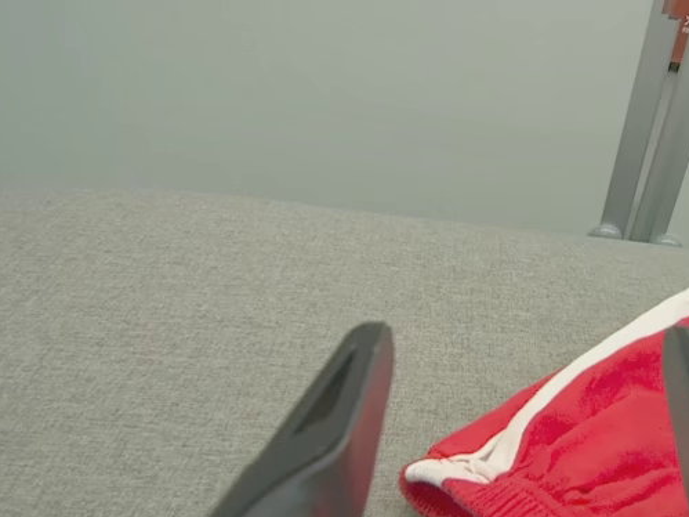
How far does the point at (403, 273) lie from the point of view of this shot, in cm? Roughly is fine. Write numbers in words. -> thirty-six centimetres
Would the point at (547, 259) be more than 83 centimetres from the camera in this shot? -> no
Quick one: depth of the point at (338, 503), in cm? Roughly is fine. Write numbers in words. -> eight centimetres
